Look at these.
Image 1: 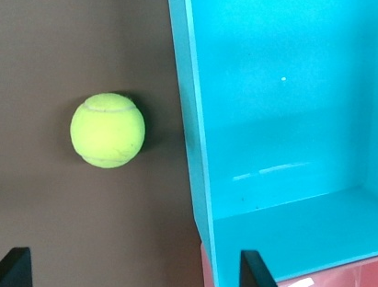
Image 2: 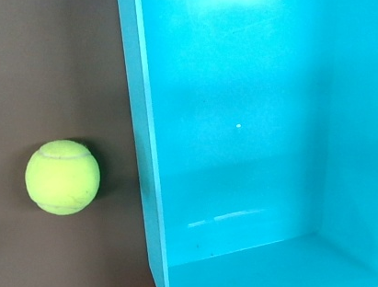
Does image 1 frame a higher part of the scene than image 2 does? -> no
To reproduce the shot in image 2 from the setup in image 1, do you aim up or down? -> up
